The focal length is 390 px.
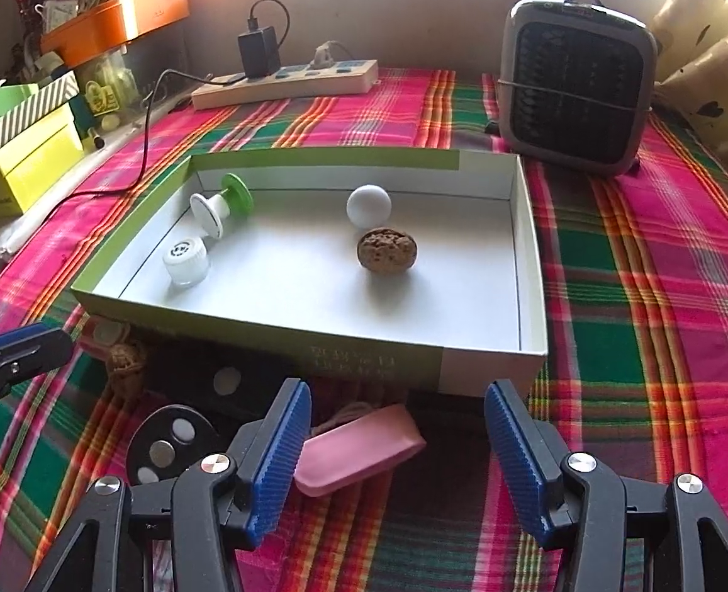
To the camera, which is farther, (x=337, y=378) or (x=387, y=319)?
(x=387, y=319)

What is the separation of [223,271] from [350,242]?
0.08m

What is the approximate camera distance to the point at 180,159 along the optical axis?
0.34 meters

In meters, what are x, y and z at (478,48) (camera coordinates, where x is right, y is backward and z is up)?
(0.157, -0.453, 0.352)

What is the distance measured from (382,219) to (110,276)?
17.1 cm

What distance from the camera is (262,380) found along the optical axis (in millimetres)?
144

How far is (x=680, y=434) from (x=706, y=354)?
2.19 inches

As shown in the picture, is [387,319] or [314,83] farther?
[314,83]

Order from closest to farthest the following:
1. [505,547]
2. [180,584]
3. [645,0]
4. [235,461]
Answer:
1. [180,584]
2. [235,461]
3. [505,547]
4. [645,0]

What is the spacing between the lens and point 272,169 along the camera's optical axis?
25.8cm

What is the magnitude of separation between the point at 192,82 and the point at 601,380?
0.75 meters

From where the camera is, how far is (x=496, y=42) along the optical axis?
438mm

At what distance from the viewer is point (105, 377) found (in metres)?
0.18

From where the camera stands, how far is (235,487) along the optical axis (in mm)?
74

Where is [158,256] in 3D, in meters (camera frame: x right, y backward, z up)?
(-0.139, -0.235, 0.026)

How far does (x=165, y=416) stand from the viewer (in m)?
0.13

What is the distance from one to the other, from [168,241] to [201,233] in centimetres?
2.6

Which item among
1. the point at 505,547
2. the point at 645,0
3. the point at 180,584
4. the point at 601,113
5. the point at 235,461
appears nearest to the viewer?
the point at 180,584

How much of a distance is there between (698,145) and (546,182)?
28.5 cm

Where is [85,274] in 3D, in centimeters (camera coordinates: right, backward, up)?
(-16.1, -18.2, 1.1)

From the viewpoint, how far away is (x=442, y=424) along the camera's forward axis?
146 mm

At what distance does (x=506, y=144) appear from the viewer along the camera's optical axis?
0.953 ft
